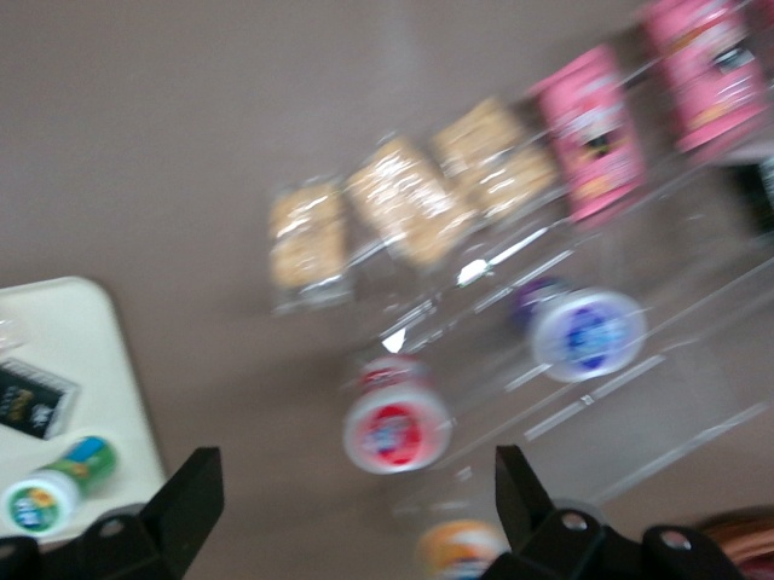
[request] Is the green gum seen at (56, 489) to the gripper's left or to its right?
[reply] Left.
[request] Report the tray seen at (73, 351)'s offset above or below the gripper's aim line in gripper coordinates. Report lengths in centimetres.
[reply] The up/down move of the end effector in its own frame that lines it up with the tray seen at (73, 351) is 4.5 cm down.
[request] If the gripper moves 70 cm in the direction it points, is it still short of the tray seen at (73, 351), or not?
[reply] no
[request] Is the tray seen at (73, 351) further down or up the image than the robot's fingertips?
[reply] In the image, the tray seen at (73, 351) appears further up.
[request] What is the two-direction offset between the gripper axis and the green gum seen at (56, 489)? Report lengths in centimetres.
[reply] Shift 28.1 cm to the left and 14.8 cm down.
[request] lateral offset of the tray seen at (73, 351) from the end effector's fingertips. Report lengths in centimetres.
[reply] 30.9 cm to the left.
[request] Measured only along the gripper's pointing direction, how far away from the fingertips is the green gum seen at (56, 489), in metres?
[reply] 0.223 m from the fingertips.
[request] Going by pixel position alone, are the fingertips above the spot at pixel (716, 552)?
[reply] Yes.
